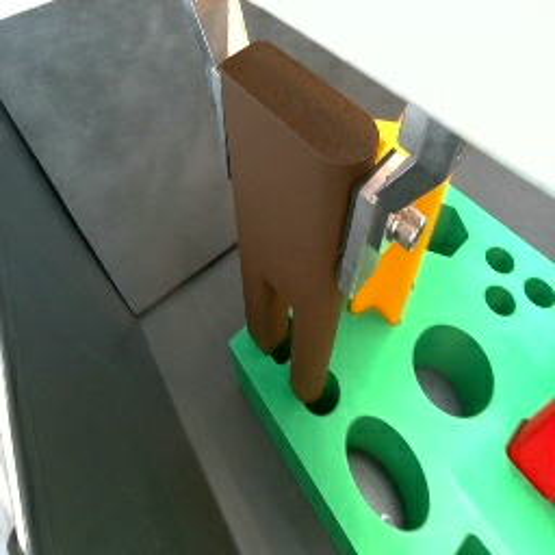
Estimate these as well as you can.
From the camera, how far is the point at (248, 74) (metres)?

0.130 metres

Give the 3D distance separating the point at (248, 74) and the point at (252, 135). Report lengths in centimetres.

1.7 centimetres

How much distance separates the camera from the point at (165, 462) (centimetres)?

21.4 centimetres

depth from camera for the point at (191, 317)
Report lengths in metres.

0.322 metres

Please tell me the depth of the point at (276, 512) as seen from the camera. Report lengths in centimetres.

24.0 centimetres

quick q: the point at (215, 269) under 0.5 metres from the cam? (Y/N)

Y

